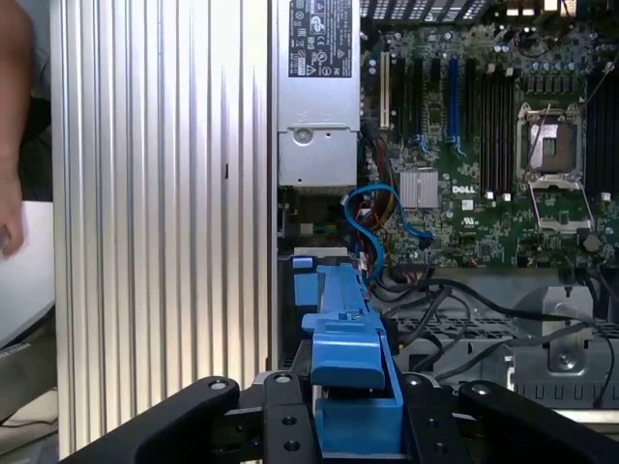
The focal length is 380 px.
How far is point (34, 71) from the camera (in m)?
0.59
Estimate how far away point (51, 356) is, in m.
0.51
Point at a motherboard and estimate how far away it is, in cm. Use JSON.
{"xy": [497, 121], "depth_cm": 44.1}
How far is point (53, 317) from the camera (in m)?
0.52
